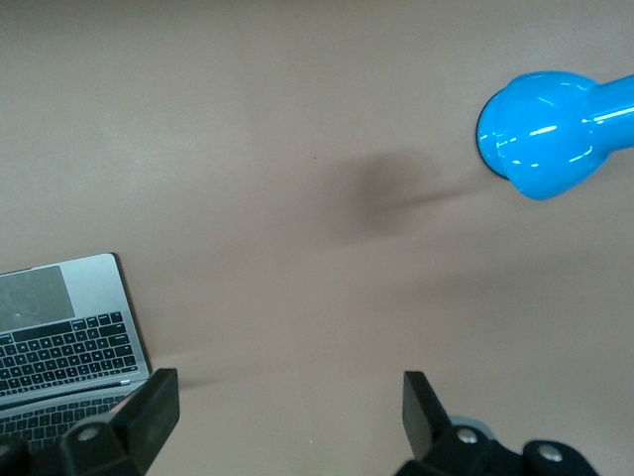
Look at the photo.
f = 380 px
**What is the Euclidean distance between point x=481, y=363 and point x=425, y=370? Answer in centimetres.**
9.4 cm

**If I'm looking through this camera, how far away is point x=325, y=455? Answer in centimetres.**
64.7 cm

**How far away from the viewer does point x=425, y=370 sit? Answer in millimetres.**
625 mm

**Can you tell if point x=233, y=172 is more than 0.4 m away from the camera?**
Yes

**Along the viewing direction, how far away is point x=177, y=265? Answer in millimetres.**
589 mm

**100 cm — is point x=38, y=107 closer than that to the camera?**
Yes

